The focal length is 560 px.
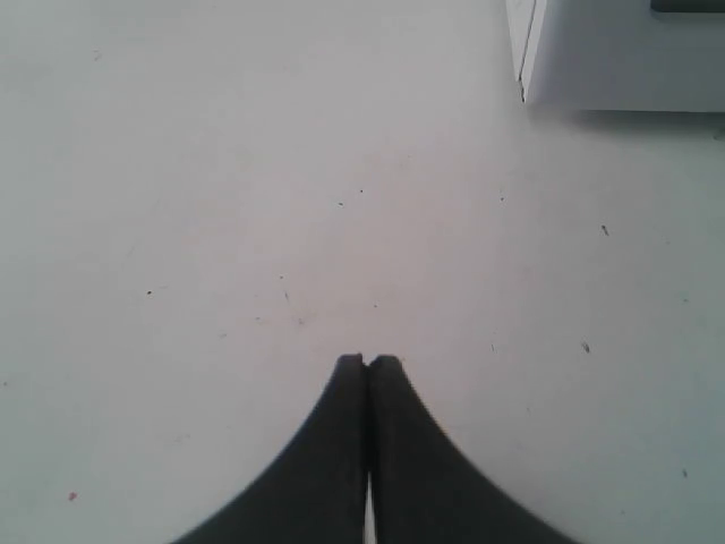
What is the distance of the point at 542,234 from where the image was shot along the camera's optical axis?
30.1 centimetres

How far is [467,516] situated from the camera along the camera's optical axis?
0.210 ft

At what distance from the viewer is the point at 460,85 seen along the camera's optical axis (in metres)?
0.40

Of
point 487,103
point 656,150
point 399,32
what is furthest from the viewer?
point 399,32

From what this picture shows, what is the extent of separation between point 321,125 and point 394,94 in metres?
0.06

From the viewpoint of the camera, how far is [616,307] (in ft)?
0.88

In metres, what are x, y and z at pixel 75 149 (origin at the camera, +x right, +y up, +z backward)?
(-0.184, 0.063, -0.364)

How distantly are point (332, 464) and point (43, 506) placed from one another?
192 millimetres

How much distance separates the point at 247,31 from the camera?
0.47 m

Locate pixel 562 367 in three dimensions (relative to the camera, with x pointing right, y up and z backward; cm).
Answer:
(8.8, -5.3, -24.6)

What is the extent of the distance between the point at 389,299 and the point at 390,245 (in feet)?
0.12

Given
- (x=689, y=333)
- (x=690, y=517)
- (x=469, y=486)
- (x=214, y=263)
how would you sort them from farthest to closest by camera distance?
(x=214, y=263)
(x=689, y=333)
(x=690, y=517)
(x=469, y=486)

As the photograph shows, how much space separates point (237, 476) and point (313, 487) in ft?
0.54

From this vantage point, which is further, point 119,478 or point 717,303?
point 717,303

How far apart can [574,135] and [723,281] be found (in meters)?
0.13

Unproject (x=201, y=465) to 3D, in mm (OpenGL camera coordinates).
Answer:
(-63, -86, -221)

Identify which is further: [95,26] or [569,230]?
[95,26]

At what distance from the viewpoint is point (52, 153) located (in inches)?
14.21

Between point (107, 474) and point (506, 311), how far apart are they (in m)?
0.18

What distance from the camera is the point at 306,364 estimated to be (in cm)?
25.0

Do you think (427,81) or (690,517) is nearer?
(690,517)

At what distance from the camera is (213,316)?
0.27m

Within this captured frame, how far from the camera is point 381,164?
34.5 cm
